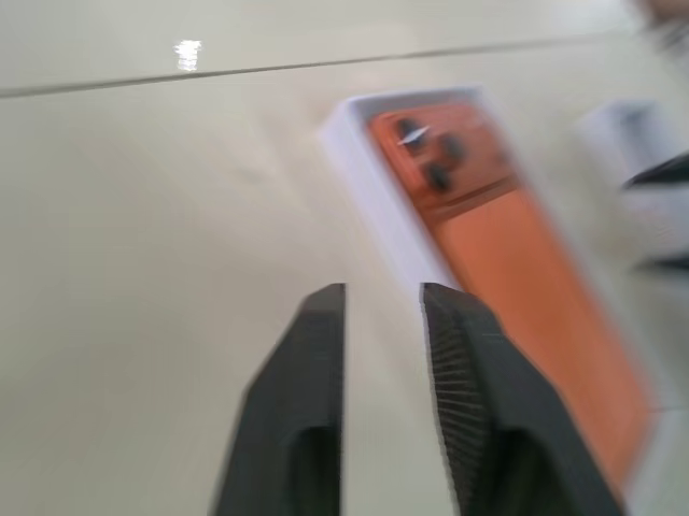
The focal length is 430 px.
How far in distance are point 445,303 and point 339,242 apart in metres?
0.081

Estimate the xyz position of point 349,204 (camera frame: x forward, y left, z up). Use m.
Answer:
(0.170, -0.002, 0.022)

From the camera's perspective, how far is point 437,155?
7.10 inches

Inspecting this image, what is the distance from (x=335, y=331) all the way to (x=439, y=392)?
0.023 metres

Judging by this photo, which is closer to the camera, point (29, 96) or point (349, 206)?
point (29, 96)

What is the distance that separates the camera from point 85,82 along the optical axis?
134 millimetres

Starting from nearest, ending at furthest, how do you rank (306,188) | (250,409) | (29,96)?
(250,409), (29,96), (306,188)

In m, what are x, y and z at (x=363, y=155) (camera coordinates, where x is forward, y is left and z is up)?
(0.166, -0.007, 0.041)

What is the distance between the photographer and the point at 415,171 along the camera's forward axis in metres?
0.170

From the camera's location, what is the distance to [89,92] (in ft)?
0.437

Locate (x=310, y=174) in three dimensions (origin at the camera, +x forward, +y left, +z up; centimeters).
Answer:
(16.6, 1.4, 3.3)

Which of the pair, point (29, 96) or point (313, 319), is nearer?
point (313, 319)

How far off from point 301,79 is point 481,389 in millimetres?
162

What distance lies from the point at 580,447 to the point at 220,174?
12.8 centimetres

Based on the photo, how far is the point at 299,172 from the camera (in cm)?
16.4

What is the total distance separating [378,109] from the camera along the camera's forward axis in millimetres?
180

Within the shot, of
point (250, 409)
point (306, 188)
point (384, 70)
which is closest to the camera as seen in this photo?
point (250, 409)

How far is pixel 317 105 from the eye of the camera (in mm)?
183

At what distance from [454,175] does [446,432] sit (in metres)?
0.129

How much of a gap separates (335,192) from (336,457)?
0.120m

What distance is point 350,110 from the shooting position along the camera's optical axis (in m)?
0.170

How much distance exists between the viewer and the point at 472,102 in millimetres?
217

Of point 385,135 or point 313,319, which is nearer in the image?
point 313,319
